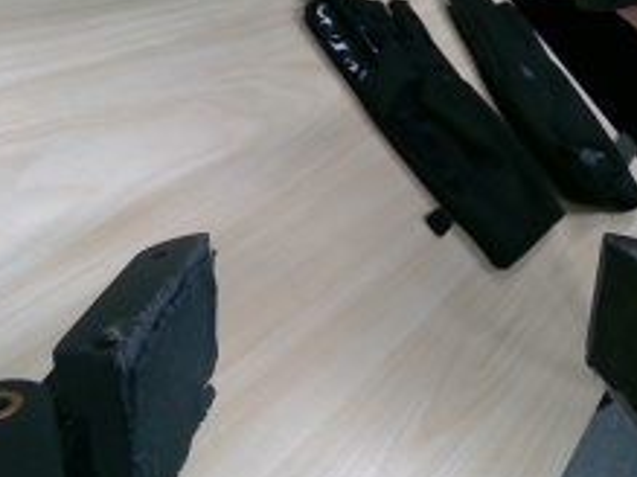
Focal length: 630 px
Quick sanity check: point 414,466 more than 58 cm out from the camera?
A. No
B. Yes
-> A
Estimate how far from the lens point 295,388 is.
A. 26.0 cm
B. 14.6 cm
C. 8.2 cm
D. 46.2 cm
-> A
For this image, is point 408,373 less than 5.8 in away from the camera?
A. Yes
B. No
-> B
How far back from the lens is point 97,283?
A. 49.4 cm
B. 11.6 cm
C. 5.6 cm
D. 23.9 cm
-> D
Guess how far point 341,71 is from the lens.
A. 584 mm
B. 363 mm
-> B
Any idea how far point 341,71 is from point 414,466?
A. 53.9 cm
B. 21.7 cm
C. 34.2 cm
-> B
